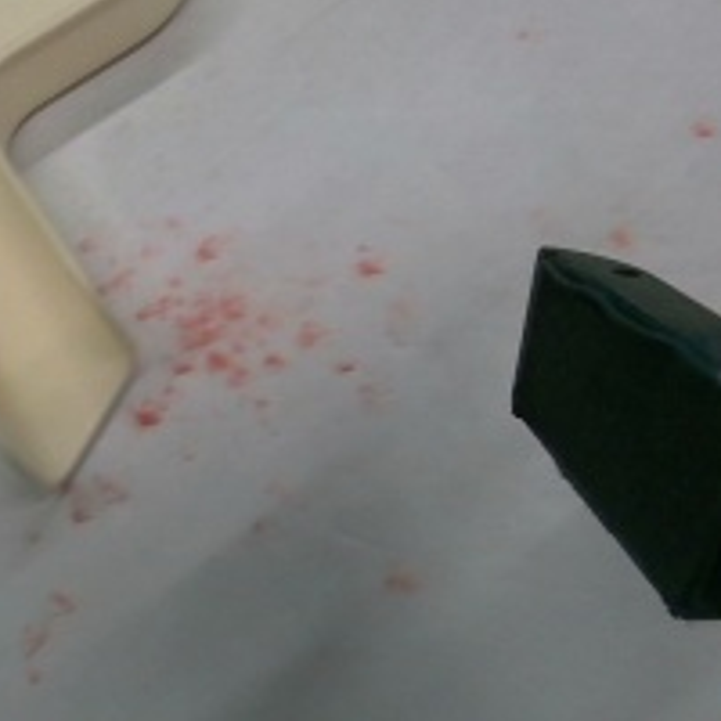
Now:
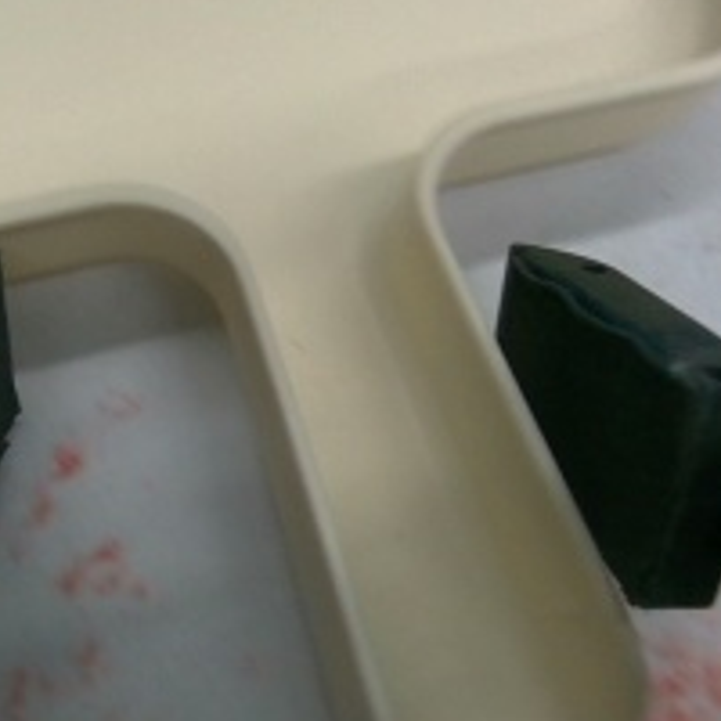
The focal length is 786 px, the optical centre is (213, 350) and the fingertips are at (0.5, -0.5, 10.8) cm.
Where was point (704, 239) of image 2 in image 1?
[206, 72]
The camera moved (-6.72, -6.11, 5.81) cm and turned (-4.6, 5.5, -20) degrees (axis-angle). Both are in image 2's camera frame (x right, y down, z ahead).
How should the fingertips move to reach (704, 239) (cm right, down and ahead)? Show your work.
Match in image 1: (206, 72)
Lens distortion: small
With the camera's turn undone = (206, 72) rotated by (4.6, -5.5, 20) degrees = (240, 2)
Shift in x = 240 - 704 = -464 px
Pixels from centre = 240 - 213 = 27 px
Depth = (focal length * move right - pixels from centre * move ahead) / shift = (786 * (-6.72) - 27 * 5.81) / (-464) = (-5281.92 - 156.87) / (-464) = -5438.79 / (-464) = 11.7 cm
Right of the camera = (x - centre x) * depth / focal length = (704 - 213) * 11.7 / 786 = 7.3 cm
Down from the camera = (y - centre y) * depth / focal length = (239 - 350) * 11.7 / 786 = -1.7 cm
Offset = (right, down, depth) - fingertips = (7.3, -1.7, 11.7) - (0.5, -0.5, 10.8) = (6.8, -1.2, 0.9) cm
Would closing now pinch that exact spot? no
